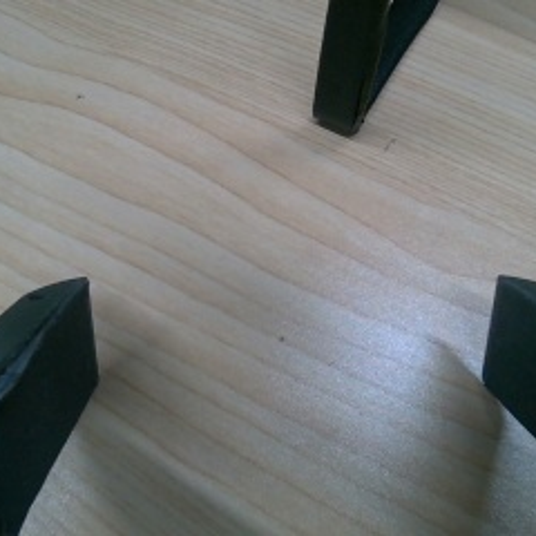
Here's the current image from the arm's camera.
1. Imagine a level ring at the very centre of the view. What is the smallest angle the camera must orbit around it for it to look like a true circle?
28 degrees.
